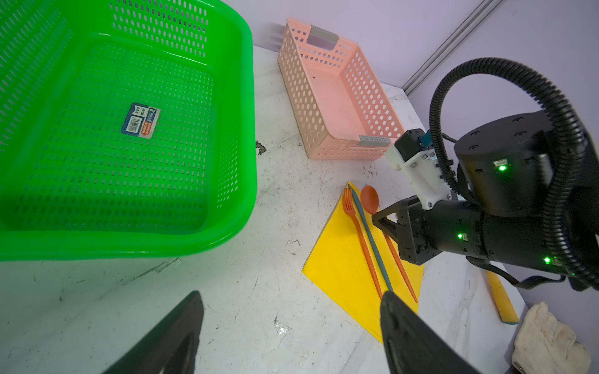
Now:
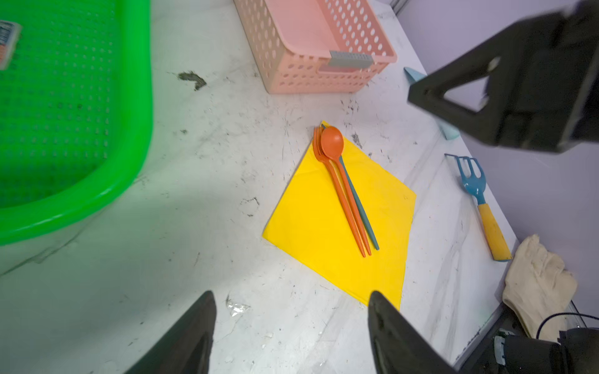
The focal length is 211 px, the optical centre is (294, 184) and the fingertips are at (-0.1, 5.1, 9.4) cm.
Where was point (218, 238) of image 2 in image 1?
[270, 269]
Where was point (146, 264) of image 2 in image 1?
[222, 283]
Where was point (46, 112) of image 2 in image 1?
[169, 167]
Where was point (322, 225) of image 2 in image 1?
[347, 269]
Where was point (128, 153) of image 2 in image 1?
[245, 207]
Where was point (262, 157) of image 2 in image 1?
[303, 208]
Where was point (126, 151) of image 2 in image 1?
[244, 205]
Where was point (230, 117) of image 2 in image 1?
[281, 175]
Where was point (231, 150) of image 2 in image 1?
[281, 201]
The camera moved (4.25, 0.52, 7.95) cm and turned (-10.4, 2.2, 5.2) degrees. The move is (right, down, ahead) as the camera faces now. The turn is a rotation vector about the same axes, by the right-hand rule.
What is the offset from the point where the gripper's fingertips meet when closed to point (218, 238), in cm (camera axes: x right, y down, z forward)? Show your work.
Match in image 1: (270, 269)
Lens distortion: small
With the camera's turn undone = (270, 269) rotated by (10.4, -2.2, -5.2) degrees = (269, 229)
Shift in x = 269 - 218 = 51 px
Pixels from centre = 269 - 294 = -25 px
Depth = (focal length * move right - pixels from centre * move ahead) / shift = (211 * 4.25 - (-25) * 7.95) / 51 = (896.75 - (-198.75)) / 51 = 1095.5 / 51 = 21.5 cm
Right of the camera ~ -7.7 cm
Down from the camera ~ 5.2 cm
From the fingertips = (right, down, depth) - fingertips = (-7.7, 5.2, 21.5) - (-0.1, 5.1, 9.4) = (-7.6, 0.1, 12.1) cm
If I closed now, would that point be between the fingertips? no
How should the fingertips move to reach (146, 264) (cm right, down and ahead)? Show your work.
Match in image 1: (222, 283)
Lens distortion: small
With the camera's turn undone = (222, 283) rotated by (10.4, -2.2, -5.2) degrees = (225, 246)
Shift in x = 225 - 146 = 79 px
Pixels from centre = 225 - 294 = -69 px
Depth = (focal length * move right - pixels from centre * move ahead) / shift = (211 * 4.25 - (-69) * 7.95) / 79 = (896.75 - (-548.55)) / 79 = 1445.3 / 79 = 18.3 cm
Right of the camera ~ -12.8 cm
Down from the camera ~ 6.5 cm
From the fingertips = (right, down, depth) - fingertips = (-12.8, 6.5, 18.3) - (-0.1, 5.1, 9.4) = (-12.7, 1.4, 8.9) cm
If I closed now, would that point be between the fingertips? no
